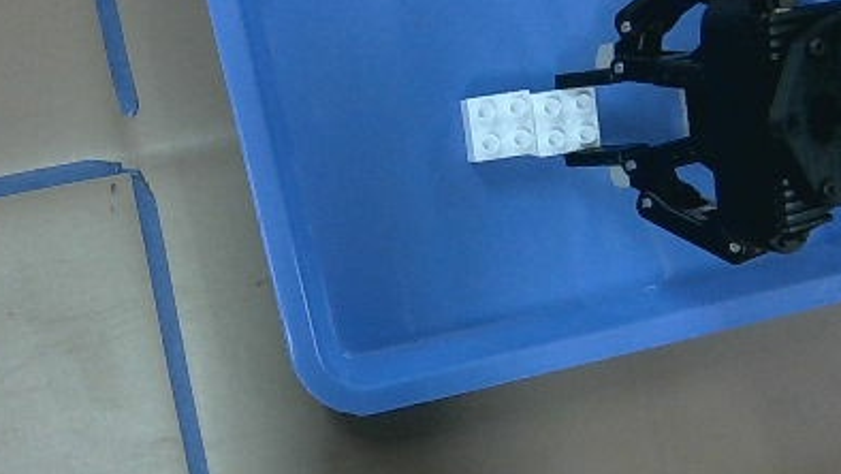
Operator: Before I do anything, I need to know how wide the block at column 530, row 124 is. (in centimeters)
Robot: 3.4 cm.
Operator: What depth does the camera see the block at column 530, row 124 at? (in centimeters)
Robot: 49.7 cm.
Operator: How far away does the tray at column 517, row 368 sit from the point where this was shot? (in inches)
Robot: 19.5 in.
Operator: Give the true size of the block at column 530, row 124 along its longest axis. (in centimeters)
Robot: 6.8 cm.
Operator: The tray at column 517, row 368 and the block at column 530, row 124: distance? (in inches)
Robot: 4.8 in.
